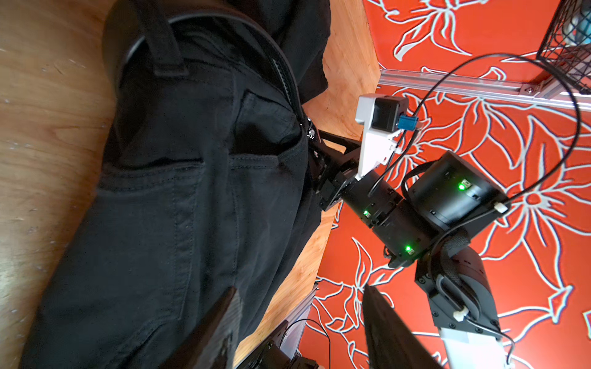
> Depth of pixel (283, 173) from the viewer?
Pixel (283, 173) sits about 19.8 cm away.
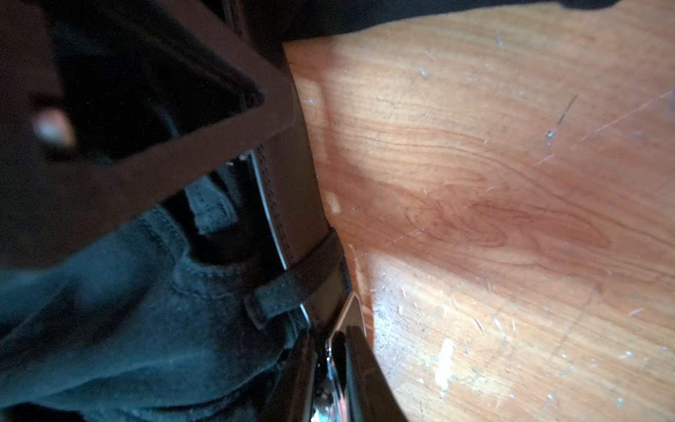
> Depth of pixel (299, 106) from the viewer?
Pixel (299, 106) sits about 12.1 cm away.
